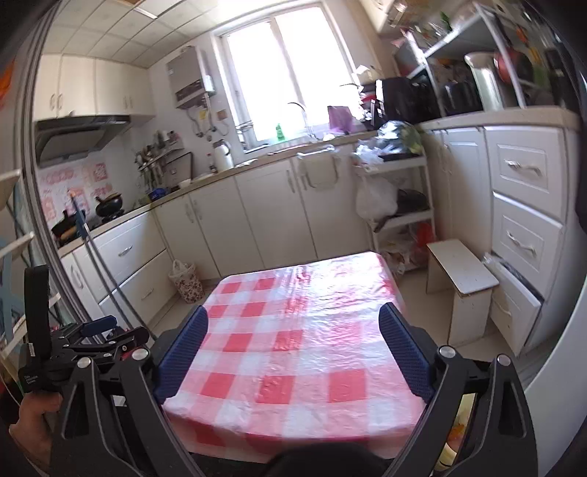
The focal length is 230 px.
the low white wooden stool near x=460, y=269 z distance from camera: 0.64 m.
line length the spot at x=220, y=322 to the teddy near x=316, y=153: Not in the image.
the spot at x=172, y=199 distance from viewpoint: 1.42 m.
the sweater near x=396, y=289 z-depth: Not in the image.
